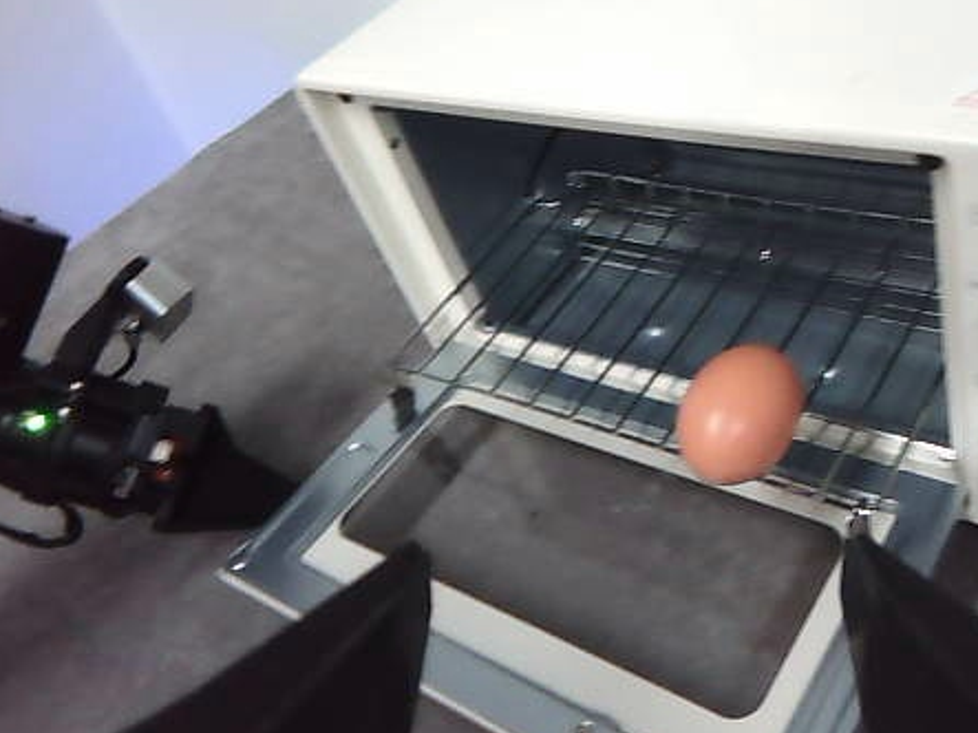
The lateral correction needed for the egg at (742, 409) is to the right.
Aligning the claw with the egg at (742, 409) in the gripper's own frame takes 42 millimetres to the right and 95 millimetres down.
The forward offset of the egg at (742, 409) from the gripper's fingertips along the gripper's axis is 243 millimetres.
